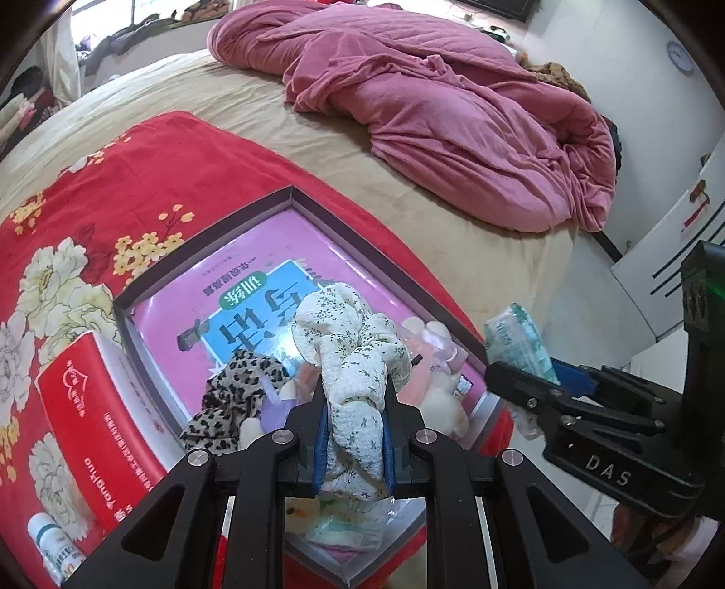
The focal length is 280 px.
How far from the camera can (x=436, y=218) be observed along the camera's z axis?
1.145 ft

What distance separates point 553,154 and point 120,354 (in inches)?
27.52

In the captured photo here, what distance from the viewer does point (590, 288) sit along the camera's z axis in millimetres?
1168

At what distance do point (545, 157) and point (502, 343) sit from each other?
1.623ft

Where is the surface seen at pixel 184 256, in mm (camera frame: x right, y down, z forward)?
(-166, -51, 228)

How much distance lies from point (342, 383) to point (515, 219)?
15.46 inches

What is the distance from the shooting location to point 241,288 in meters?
0.242

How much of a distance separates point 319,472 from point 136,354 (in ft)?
0.666

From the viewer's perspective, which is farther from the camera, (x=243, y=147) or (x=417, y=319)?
(x=243, y=147)

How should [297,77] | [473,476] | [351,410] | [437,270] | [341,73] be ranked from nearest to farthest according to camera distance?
[473,476] < [351,410] < [437,270] < [341,73] < [297,77]

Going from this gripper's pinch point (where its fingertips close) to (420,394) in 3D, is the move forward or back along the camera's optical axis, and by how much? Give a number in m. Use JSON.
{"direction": "forward", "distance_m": 0.058}

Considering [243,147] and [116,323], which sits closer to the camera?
[116,323]

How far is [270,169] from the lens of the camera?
12.85 inches

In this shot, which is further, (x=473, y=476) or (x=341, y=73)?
(x=341, y=73)

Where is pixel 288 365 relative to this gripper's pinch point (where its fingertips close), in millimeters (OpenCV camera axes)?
(-56, 10, 88)

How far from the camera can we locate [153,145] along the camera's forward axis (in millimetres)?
324

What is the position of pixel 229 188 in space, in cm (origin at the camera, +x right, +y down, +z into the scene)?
(-16.2, -15.5, 30.4)

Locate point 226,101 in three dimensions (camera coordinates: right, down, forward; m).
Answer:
(-0.299, -0.475, 0.453)

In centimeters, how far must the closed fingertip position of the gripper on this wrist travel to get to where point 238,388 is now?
10.0

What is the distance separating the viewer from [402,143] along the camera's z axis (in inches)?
13.60

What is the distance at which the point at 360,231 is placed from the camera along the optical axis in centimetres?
29.1

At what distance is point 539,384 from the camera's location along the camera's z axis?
0.383 ft

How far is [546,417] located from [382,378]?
0.082 metres

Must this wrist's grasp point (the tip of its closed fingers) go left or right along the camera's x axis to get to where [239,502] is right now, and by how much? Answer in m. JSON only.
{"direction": "left", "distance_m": 0.028}

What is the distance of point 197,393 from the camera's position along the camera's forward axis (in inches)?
7.55

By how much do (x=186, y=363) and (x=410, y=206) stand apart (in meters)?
0.316

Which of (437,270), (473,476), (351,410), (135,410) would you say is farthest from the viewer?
(437,270)
